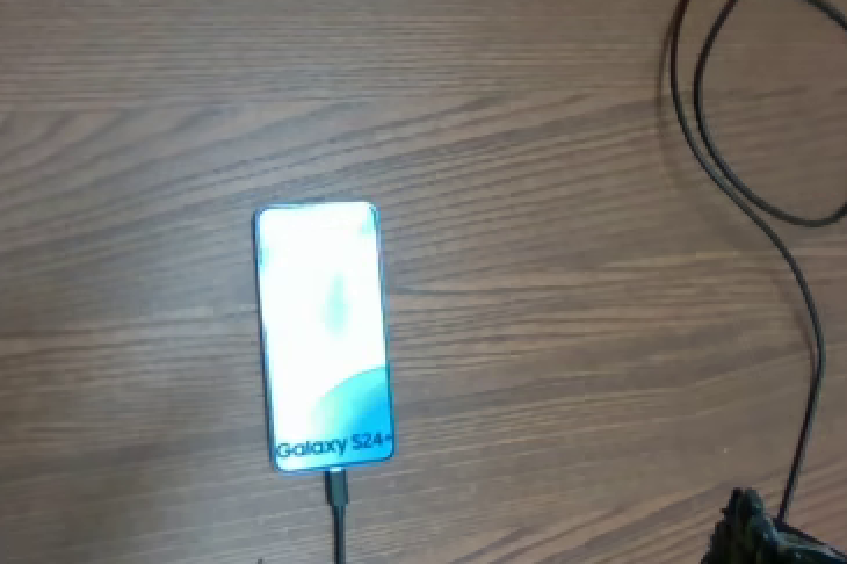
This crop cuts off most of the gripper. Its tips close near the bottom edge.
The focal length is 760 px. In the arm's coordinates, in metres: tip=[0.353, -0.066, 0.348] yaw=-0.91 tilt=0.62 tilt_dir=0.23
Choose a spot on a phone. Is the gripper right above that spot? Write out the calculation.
Phone: pixel (319, 240)
Spot straight below the gripper: (182, 395)
Offset right in the image ~ 0.076 m
Offset up in the image ~ 0.093 m
Image right, in the arm's axes = (cos(yaw), sin(yaw)) = (cos(-0.91), sin(-0.91)) = (0.614, -0.790)
Image up, in the arm's axes = (-sin(yaw), cos(yaw)) = (0.790, 0.614)
Move = offset right * image right + offset up * image up = 0.076 * (0.614, -0.790) + 0.093 * (0.790, 0.614) = (0.120, -0.003) m
Goal = tip + move = (0.353, -0.066) + (0.120, -0.003) = (0.473, -0.069) m
Distance to move = sqrt(0.120**2 + (-0.003)**2) = 0.120 m
Lined up (within 0.02 m)? 0.120 >= 0.02, so no
